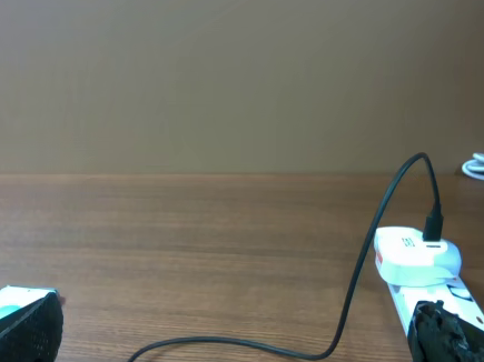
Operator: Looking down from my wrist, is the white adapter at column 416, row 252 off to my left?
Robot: No
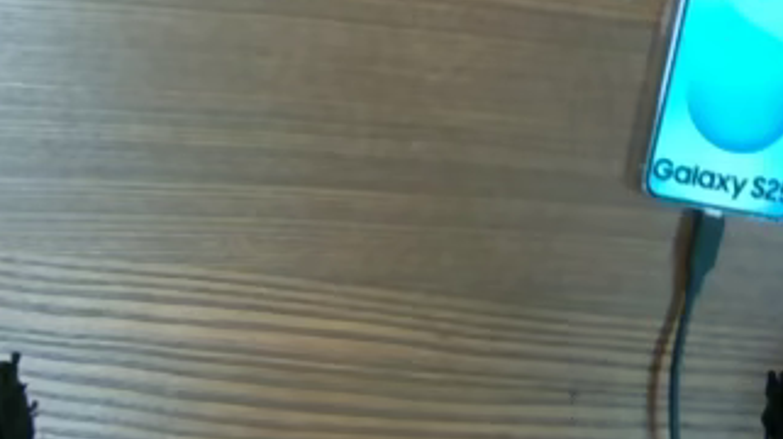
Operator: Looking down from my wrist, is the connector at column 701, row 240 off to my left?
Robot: No
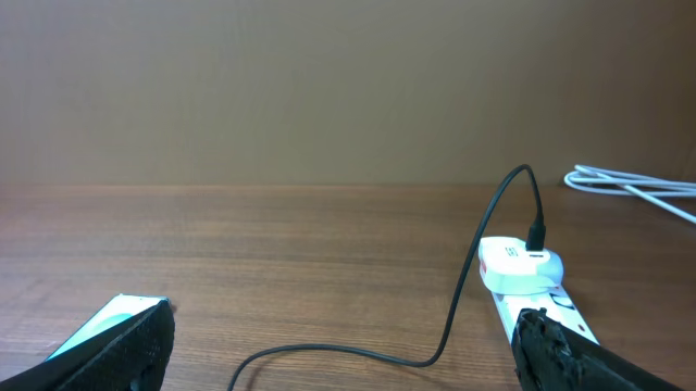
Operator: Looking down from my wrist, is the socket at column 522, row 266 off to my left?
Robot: No
